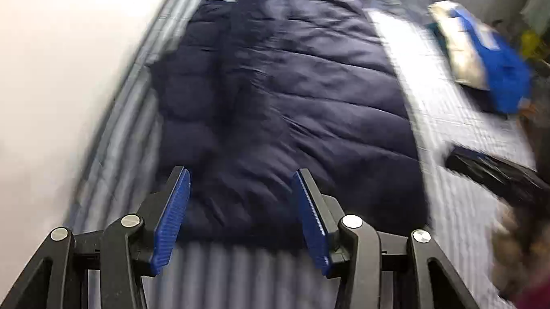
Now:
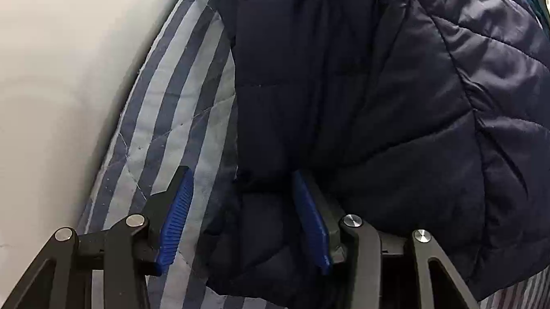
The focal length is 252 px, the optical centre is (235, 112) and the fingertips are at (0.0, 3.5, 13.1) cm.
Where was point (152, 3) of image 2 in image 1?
[108, 82]
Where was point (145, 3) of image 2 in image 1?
[102, 83]
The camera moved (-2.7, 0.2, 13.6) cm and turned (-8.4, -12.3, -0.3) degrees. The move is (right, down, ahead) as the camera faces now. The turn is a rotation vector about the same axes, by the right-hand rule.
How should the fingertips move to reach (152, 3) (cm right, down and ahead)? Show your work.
In image 1: (108, 82)
Lens distortion: too large to triangulate
Depth by eye ≈ 20.9 cm
Right of the camera ≈ -7.7 cm
Down from the camera ≈ -10.1 cm
From the fingertips = (right, down, depth) - fingertips = (-7.7, -10.1, 20.9) - (0.0, 3.5, 13.1) = (-7.7, -13.6, 7.8) cm
Is that point where the fingertips would close? no
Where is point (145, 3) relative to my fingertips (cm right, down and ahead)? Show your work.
In image 1: (102, 83)
Lens distortion: too large to triangulate
Depth by eye ≈ 20.0 cm
Right of the camera ≈ -8.0 cm
Down from the camera ≈ -9.7 cm
From the fingertips = (right, down, depth) - fingertips = (-8.0, -9.7, 20.0) - (0.0, 3.5, 13.1) = (-8.0, -13.2, 6.9) cm
Is that point where the fingertips would close? no
